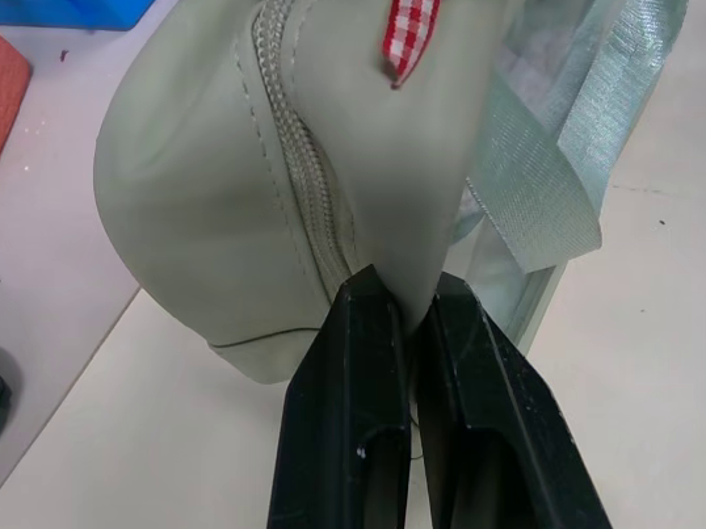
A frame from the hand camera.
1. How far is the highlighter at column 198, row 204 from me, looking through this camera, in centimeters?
No highlighter visible
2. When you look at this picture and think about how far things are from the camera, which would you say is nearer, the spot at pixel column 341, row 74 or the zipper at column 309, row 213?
spot at pixel column 341, row 74
